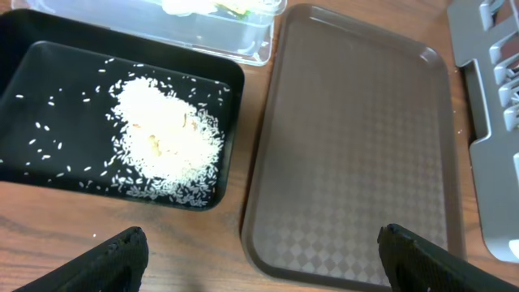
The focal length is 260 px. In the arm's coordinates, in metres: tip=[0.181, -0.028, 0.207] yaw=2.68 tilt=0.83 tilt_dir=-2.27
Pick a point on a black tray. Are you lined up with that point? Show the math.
Black tray: at (57, 49)
Where the gripper would land if lowered vertically: (212, 240)
Gap right in the image ≈ -0.204 m
Gap up in the image ≈ 0.218 m
Image right, in the arm's axes = (cos(yaw), sin(yaw)) = (cos(2.68), sin(2.68)) = (-0.895, 0.445)
Image up, in the arm's axes = (-sin(yaw), cos(yaw)) = (-0.445, -0.895)
Move = gap right * image right + gap up * image up = -0.204 * (-0.895, 0.445) + 0.218 * (-0.445, -0.895) = (0.086, -0.286) m
Goal = tip + move = (0.181, -0.028) + (0.086, -0.286) = (0.267, -0.314) m
Length of the move = sqrt(0.086^2 + (-0.286)^2) = 0.299 m
Lined up (within 0.02 m)? 0.299 >= 0.02, so no
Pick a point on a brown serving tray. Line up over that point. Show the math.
Brown serving tray: at (355, 173)
Where the gripper would land if lowered vertically: (212, 240)
Gap right in the image ≈ 0.186 m
Gap up in the image ≈ 0.086 m
Image right, in the arm's axes = (cos(yaw), sin(yaw)) = (cos(2.68), sin(2.68)) = (-0.895, 0.445)
Image up, in the arm's axes = (-sin(yaw), cos(yaw)) = (-0.445, -0.895)
Move = gap right * image right + gap up * image up = 0.186 * (-0.895, 0.445) + 0.086 * (-0.445, -0.895) = (-0.205, 0.006) m
Goal = tip + move = (0.181, -0.028) + (-0.205, 0.006) = (-0.024, -0.022) m
Length of the move = sqrt((-0.205)^2 + 0.006^2) = 0.205 m
Lined up already (within 0.02 m)? 0.205 >= 0.02, so no
